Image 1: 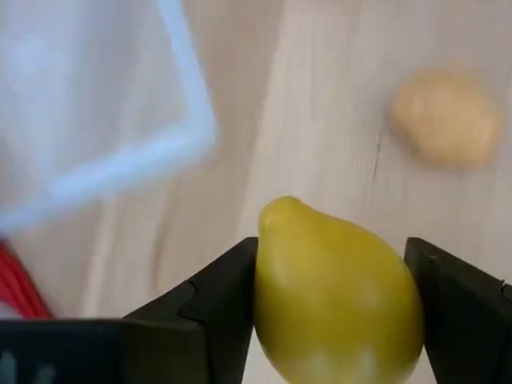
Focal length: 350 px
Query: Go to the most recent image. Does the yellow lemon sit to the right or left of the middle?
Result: right
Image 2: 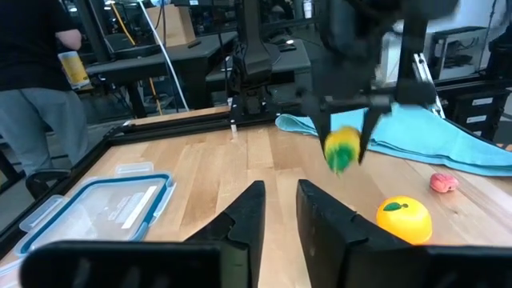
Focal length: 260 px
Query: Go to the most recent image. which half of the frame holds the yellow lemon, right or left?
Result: right
